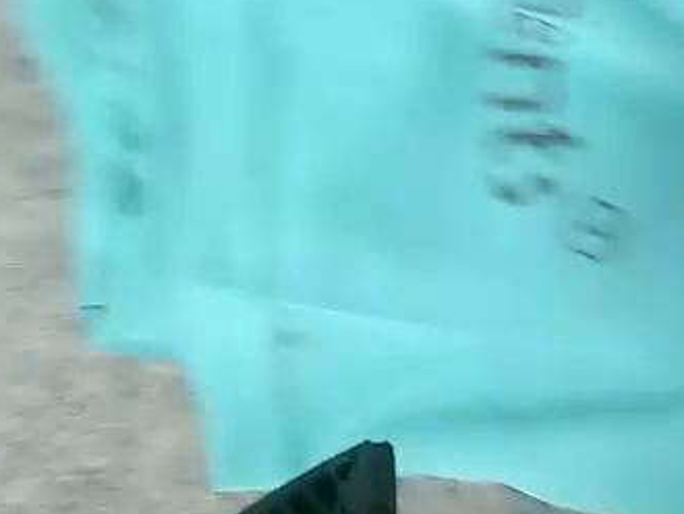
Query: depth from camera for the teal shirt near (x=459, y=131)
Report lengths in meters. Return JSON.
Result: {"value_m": 0.204}
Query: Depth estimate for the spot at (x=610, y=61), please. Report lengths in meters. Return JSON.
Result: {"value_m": 0.197}
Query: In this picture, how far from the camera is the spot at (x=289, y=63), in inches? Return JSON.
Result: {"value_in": 8.0}
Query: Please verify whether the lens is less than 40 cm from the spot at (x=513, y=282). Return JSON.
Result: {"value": true}
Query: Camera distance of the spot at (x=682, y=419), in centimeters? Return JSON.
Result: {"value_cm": 21.7}
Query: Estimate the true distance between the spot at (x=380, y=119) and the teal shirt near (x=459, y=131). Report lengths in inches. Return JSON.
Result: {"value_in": 0.7}
